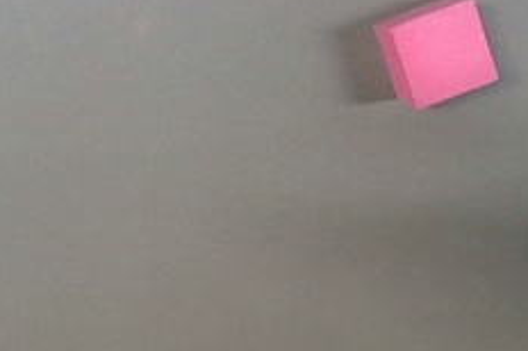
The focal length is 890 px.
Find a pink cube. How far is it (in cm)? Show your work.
Pixel: (435, 46)
Edge pixels: (390, 68), (485, 35)
Size in the image = sqrt((485 - 390)**2 + (68 - 35)**2) = 101 px
Physical size ~ 6.6 cm
Depth = focal length * physical size / size in the image = 890 * 6.6 / 101 = 58.2 cm
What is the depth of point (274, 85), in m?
0.656
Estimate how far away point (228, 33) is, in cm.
65.0
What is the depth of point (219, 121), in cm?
65.9
